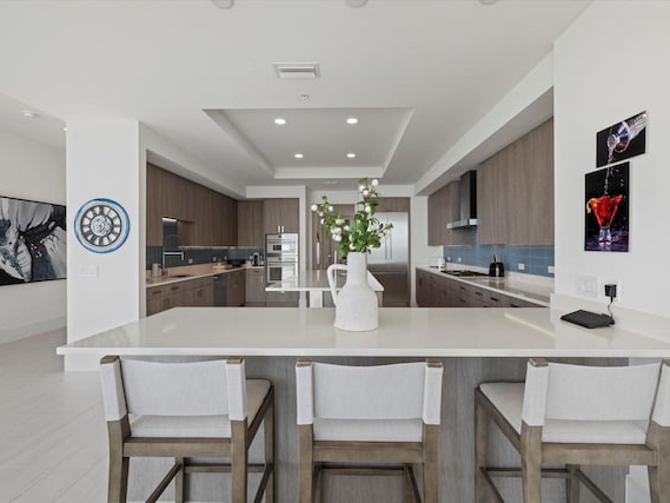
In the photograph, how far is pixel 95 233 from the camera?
146 inches

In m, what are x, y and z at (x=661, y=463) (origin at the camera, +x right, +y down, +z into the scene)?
(1.04, 0.67, 1.13)

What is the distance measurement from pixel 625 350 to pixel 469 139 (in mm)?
3146

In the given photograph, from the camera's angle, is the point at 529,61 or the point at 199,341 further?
the point at 529,61

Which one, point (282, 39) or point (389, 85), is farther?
point (389, 85)

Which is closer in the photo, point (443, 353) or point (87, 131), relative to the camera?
point (443, 353)

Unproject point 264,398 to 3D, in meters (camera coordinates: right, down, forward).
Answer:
(-0.29, 0.61, 1.50)

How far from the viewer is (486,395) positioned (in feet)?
4.97

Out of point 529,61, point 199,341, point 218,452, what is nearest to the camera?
point 218,452

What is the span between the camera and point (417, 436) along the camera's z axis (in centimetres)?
123

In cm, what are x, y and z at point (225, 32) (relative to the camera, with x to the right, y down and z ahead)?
(-65, -131, 218)

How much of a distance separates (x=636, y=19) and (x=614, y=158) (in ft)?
1.99

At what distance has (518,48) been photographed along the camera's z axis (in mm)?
2329

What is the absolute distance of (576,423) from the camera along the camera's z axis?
4.06 feet

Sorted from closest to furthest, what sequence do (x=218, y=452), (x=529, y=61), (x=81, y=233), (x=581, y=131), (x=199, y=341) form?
1. (x=218, y=452)
2. (x=199, y=341)
3. (x=581, y=131)
4. (x=529, y=61)
5. (x=81, y=233)

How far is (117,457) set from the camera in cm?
125

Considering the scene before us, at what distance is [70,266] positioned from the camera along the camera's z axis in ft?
12.3

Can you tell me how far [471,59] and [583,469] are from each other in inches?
97.1

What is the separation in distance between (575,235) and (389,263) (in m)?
5.44

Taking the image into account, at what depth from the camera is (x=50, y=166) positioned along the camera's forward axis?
542 centimetres

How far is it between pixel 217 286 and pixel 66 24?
4.72m

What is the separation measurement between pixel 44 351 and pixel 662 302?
578 centimetres

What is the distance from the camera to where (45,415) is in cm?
283
